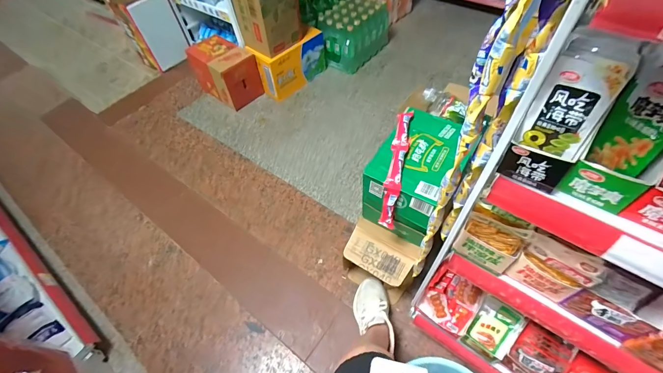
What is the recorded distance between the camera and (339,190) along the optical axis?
47.92 inches

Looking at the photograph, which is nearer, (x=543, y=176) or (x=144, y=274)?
(x=543, y=176)

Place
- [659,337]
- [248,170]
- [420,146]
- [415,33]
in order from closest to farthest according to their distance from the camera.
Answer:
[659,337]
[420,146]
[248,170]
[415,33]

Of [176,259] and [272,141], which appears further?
[272,141]

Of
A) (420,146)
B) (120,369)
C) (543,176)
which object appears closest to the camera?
(543,176)

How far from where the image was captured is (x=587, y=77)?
34.1 centimetres

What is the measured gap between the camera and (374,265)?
858mm

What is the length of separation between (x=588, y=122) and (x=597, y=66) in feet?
0.207

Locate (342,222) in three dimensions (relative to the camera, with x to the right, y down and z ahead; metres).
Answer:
(0.040, 0.131, 1.131)

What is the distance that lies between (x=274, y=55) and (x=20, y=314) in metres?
1.248

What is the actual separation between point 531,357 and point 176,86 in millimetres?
1925

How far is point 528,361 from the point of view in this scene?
2.249 ft

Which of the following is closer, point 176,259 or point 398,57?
point 176,259

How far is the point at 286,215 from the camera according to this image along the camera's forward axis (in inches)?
46.38

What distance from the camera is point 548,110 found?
376 millimetres

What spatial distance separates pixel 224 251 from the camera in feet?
3.624

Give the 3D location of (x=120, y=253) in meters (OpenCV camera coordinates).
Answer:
(-0.781, 0.248, 1.152)

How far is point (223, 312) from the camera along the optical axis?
0.985m

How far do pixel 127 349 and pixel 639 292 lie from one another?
1209 mm

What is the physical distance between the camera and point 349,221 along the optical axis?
1132mm

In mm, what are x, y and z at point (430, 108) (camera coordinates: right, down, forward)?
(318, -250, 1001)

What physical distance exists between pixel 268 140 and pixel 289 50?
432 mm

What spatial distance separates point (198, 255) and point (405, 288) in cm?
71.5
